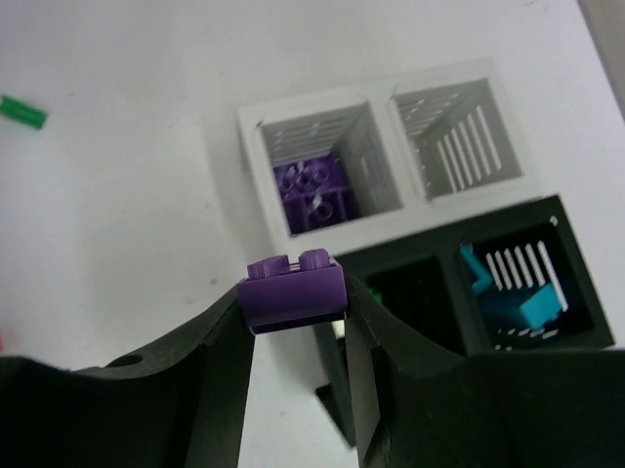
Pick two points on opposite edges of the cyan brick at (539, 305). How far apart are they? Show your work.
Actual size: about 2.2 cm
Edge pixels: (532, 296), (552, 320)
Size in the image = sqrt((552 - 532)^2 + (320 - 296)^2) = 31 px
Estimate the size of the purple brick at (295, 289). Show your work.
Actual size: about 3.2 cm
Edge pixels: (238, 300), (344, 281)
Size in the image = sqrt((344 - 238)^2 + (300 - 281)^2) = 108 px
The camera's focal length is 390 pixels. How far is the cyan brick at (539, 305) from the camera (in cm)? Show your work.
Depth = focal length * actual size / size in the image = 390 * 2.2 / 31 = 27.7 cm
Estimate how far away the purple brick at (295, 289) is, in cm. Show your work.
Depth = focal length * actual size / size in the image = 390 * 3.2 / 108 = 11.6 cm
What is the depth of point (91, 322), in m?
0.324
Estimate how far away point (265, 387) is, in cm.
33.5
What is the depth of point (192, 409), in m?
0.069
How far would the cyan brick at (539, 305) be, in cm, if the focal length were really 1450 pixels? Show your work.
Depth = focal length * actual size / size in the image = 1450 * 2.2 / 31 = 102.9 cm
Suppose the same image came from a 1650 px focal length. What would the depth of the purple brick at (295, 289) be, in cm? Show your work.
Depth = focal length * actual size / size in the image = 1650 * 3.2 / 108 = 48.9 cm
